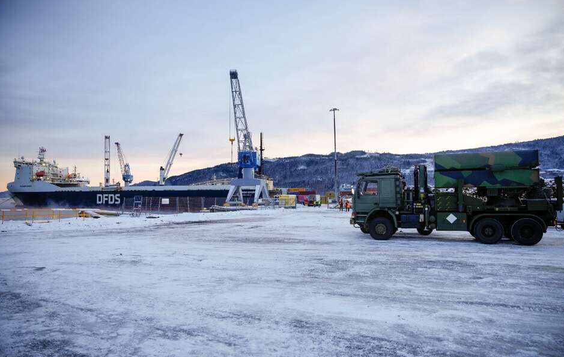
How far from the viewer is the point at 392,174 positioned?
44.2 ft

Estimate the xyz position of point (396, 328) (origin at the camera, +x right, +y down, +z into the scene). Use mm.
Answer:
(1629, 2133, 4137)

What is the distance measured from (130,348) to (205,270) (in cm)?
402

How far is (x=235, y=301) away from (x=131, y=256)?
19.4 feet

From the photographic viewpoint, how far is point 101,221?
22.4 metres

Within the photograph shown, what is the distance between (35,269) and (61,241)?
21.2 feet

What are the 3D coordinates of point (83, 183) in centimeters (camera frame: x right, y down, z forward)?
(-5301, 149, 7812)

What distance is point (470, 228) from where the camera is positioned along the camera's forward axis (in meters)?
12.0

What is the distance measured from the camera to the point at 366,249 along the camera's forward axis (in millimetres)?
10846

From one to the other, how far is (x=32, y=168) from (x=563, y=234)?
301ft

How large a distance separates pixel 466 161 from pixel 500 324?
9.65 meters

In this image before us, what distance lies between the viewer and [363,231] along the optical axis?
46.0 ft

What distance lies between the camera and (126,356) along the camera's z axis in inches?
134

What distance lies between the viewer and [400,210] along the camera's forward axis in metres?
13.3

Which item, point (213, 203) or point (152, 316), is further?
point (213, 203)

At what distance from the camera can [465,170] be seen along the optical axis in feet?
40.1

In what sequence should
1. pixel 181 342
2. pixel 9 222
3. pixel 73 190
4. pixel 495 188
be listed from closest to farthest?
pixel 181 342 → pixel 495 188 → pixel 9 222 → pixel 73 190

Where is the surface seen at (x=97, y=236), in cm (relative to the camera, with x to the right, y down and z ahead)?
(-979, 306, 1551)

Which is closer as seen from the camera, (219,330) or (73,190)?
(219,330)

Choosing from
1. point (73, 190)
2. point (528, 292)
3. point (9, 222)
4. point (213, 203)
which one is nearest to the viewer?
point (528, 292)

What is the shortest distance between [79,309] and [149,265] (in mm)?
3298

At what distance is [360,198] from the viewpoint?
537 inches
